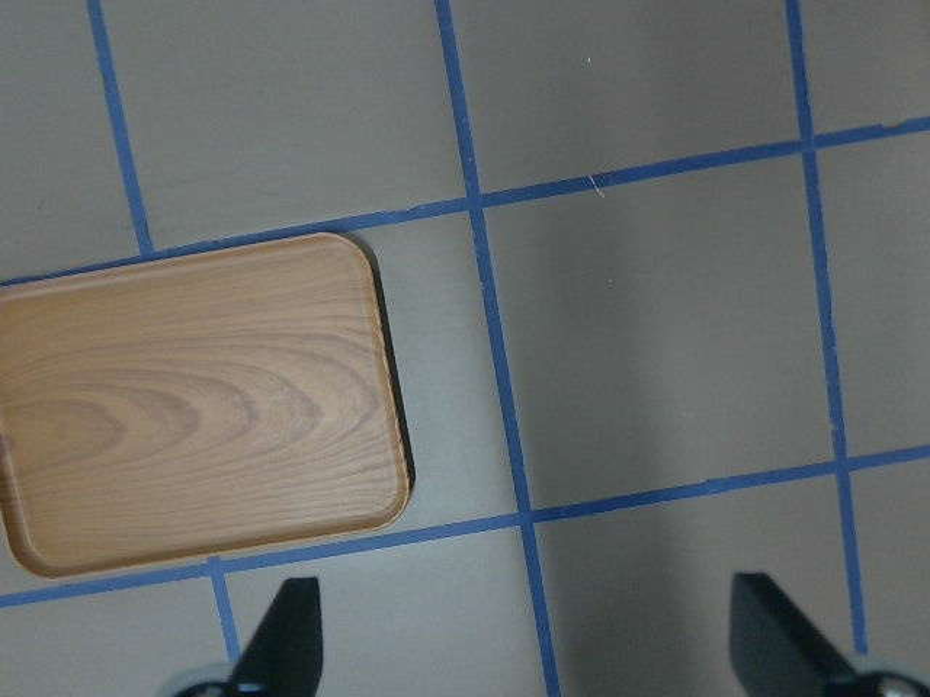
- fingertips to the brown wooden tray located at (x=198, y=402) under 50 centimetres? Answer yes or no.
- yes
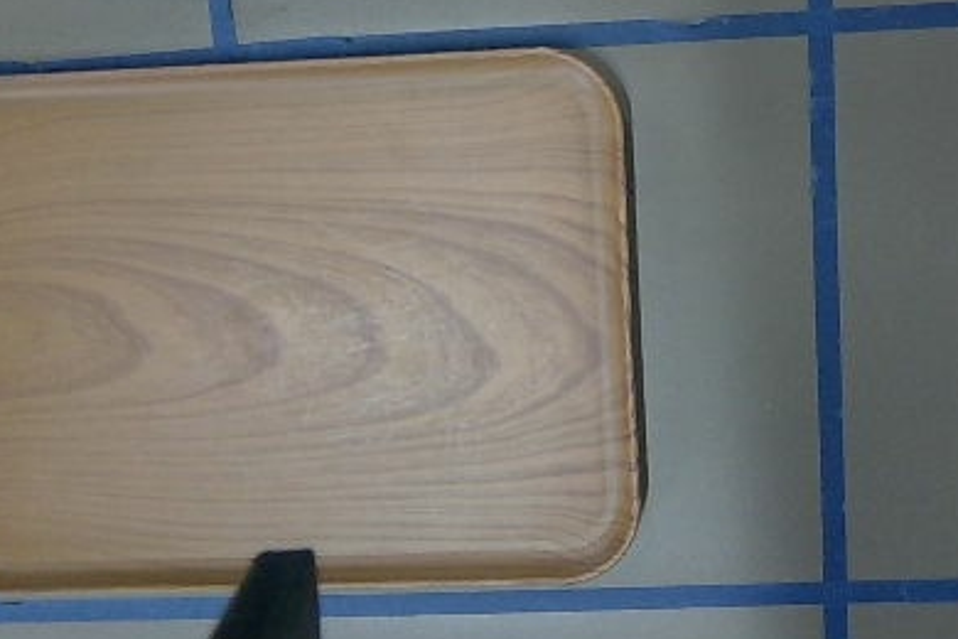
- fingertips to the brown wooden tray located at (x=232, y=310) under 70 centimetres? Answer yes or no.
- yes
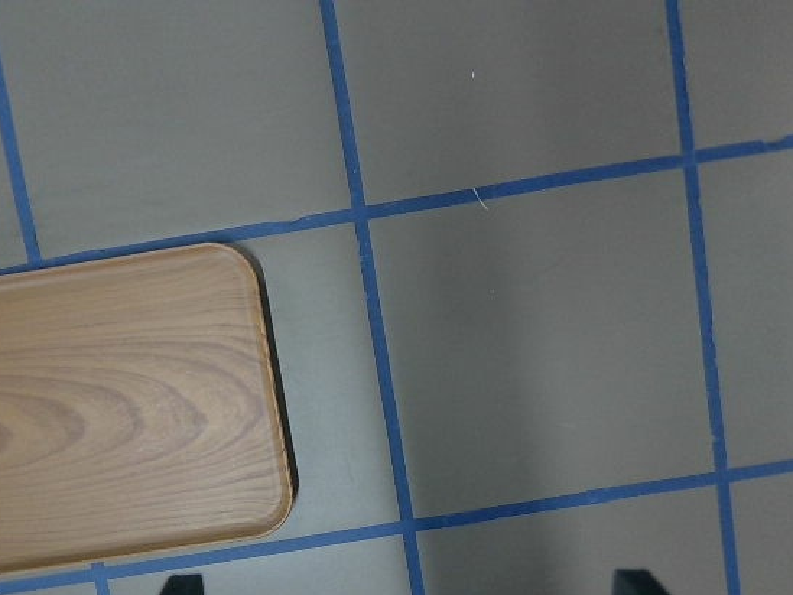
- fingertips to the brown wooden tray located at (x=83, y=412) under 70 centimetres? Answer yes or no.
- yes
